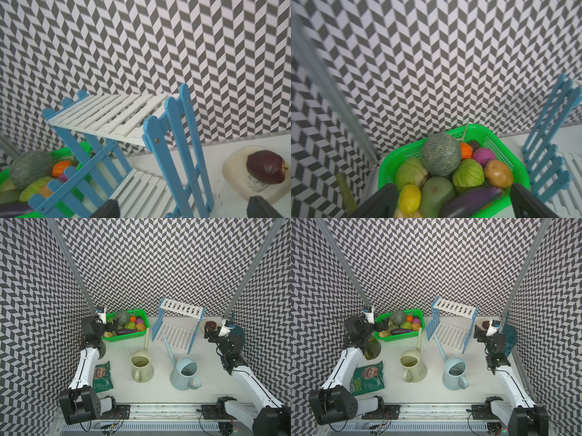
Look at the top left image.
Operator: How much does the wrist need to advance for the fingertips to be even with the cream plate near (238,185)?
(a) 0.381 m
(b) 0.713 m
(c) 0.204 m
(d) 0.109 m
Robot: c
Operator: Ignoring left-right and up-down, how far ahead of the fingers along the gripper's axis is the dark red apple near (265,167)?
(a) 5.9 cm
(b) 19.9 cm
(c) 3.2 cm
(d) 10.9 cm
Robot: b
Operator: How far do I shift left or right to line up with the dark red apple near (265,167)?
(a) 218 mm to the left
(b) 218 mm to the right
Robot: b
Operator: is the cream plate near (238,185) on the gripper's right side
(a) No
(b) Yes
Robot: b
